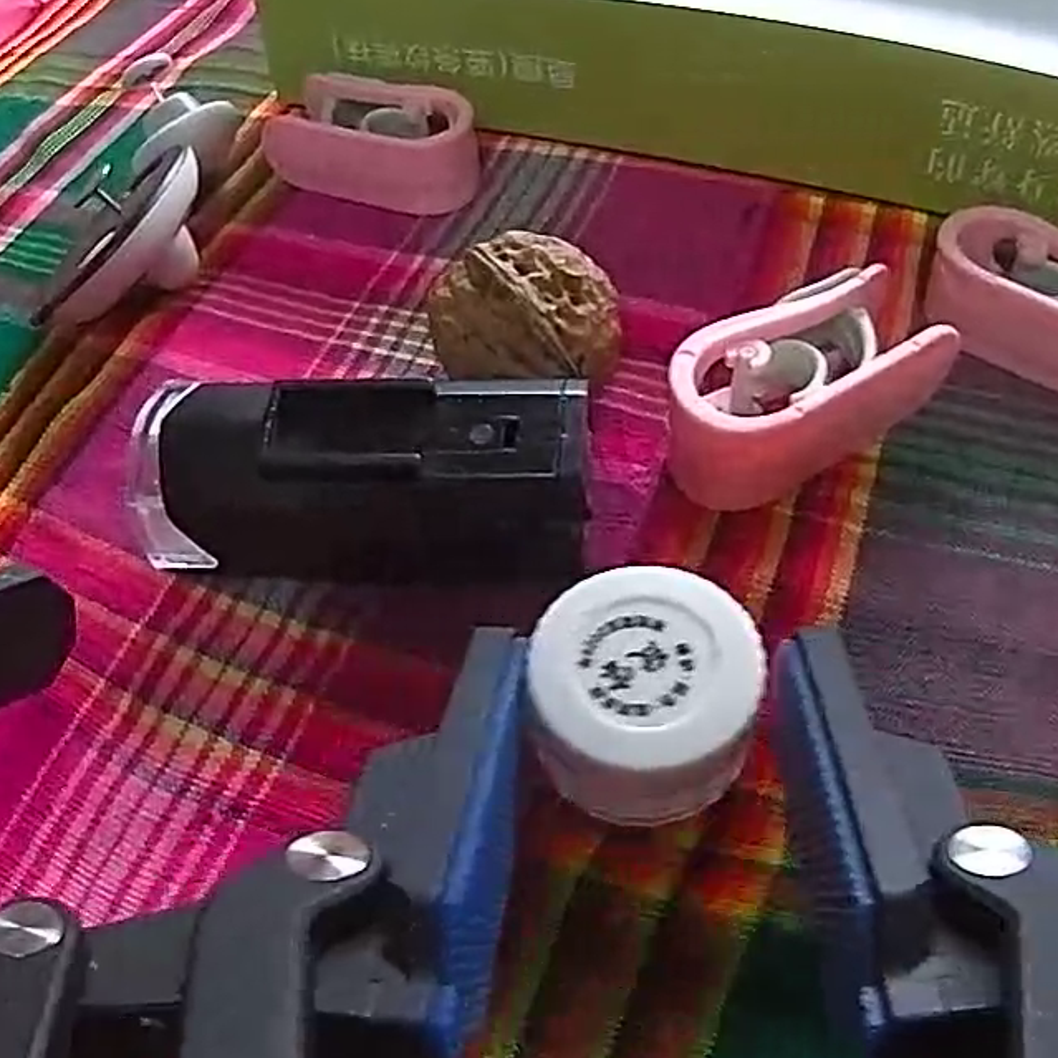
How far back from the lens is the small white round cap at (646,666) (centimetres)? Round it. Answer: about 11 centimetres
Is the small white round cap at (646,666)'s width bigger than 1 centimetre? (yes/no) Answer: yes
